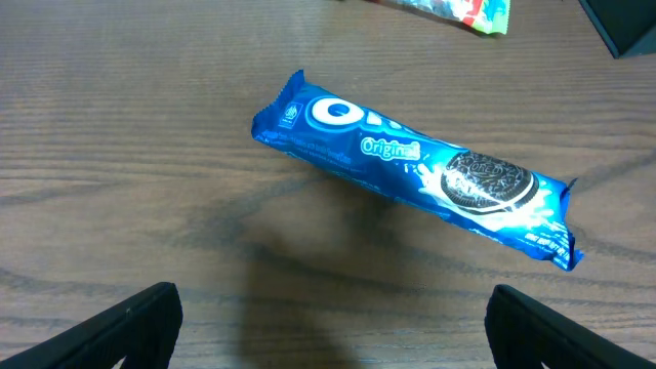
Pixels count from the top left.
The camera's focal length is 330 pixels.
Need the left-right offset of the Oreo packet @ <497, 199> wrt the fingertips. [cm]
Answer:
Right 8.4 centimetres.
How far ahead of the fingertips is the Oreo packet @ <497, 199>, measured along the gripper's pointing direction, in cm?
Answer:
7.6 centimetres.
